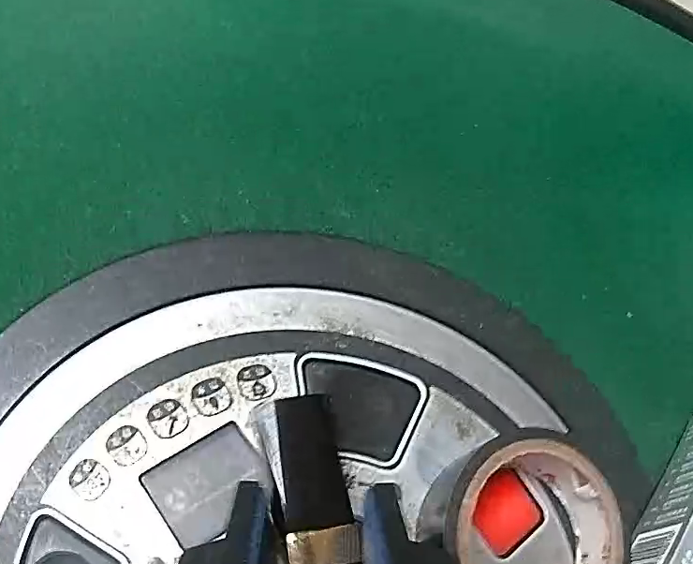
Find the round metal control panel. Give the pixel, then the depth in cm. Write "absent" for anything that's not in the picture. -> (169, 363), 15.0 cm
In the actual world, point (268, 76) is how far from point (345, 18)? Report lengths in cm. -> 6.3 cm
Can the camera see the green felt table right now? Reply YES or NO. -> YES
